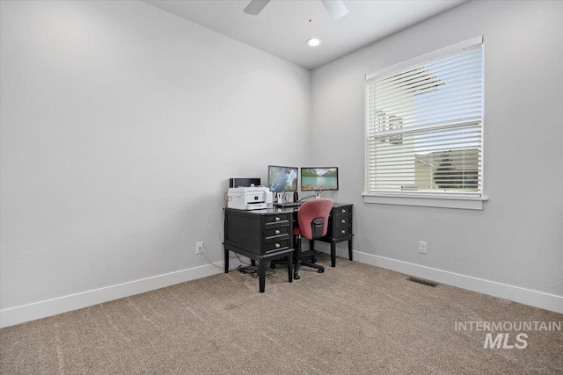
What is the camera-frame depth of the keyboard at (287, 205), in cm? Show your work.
Edge pixels: (275, 205), (301, 205)
Physical span across the view ≈ 31.4 cm
Span in pixels = 301 − 275 = 26 px
Focal length ≈ 280 px
Depth = focal length × physical span / span in pixels = 280 × 31.4 / 26 = 338.2 cm
